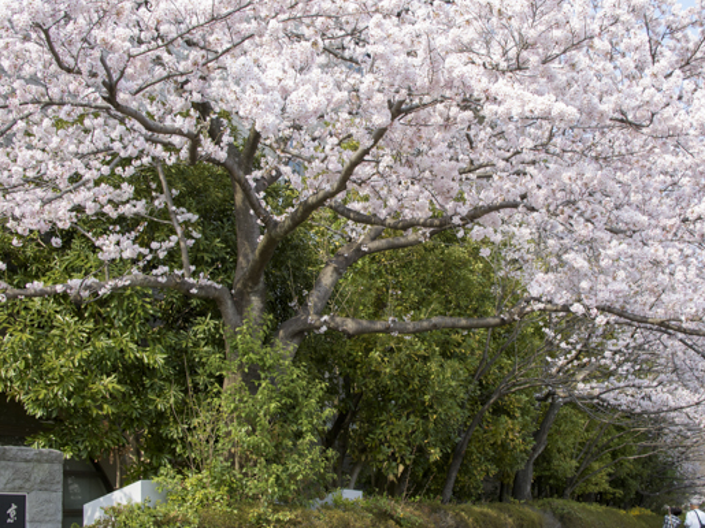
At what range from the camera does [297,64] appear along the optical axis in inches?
325

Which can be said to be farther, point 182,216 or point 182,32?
point 182,216

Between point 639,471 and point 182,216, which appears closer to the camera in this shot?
point 182,216

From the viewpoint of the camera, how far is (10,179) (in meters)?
9.21

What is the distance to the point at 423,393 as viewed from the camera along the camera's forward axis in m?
12.8

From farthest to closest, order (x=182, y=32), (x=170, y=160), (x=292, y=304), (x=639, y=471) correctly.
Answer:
(x=639, y=471)
(x=292, y=304)
(x=170, y=160)
(x=182, y=32)

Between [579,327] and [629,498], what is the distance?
67.9ft

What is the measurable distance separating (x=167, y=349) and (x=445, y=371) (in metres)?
4.05

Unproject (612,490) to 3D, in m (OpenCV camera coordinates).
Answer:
(8.22, 7.16, 27.00)

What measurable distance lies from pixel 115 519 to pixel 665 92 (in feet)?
22.1

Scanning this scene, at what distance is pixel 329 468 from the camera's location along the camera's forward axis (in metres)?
12.6

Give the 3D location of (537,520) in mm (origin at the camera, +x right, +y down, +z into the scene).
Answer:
(3800, 5275, 17647)

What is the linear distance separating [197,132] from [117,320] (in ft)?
8.93

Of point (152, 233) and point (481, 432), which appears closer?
point (152, 233)

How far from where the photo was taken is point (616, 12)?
7.79 m

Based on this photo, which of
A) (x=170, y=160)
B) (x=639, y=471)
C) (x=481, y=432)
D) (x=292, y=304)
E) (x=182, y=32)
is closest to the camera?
(x=182, y=32)

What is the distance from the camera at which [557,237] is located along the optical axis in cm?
1047

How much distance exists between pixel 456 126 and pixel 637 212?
205 cm

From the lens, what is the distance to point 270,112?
24.9ft

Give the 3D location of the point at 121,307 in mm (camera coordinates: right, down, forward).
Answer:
(-2744, 510, 10412)

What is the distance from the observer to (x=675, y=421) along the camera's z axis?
64.7 ft

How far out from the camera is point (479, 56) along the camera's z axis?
7269 mm

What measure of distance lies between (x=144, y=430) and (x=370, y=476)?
6.28 m
